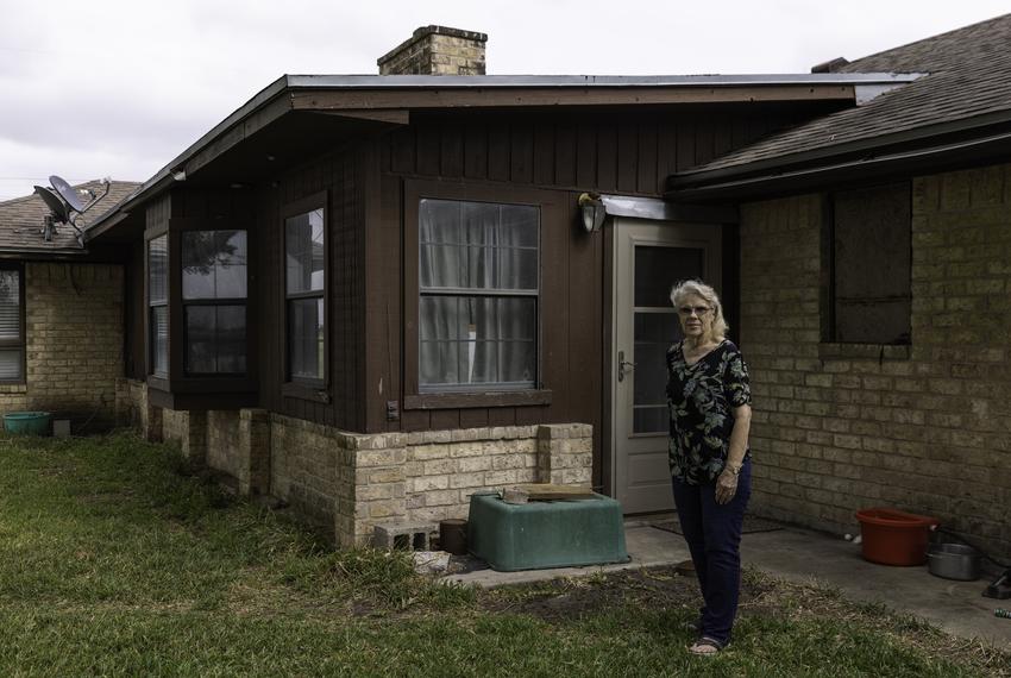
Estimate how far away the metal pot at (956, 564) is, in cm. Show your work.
Endpoints: (927, 561), (979, 561)
Real span ~ 32.0 cm
Span in pixels = 979 - 927 = 52 px
Focal length ~ 960 px
Distance = focal length * real span / span in pixels = 960 * 32.0 / 52 = 590.8 cm
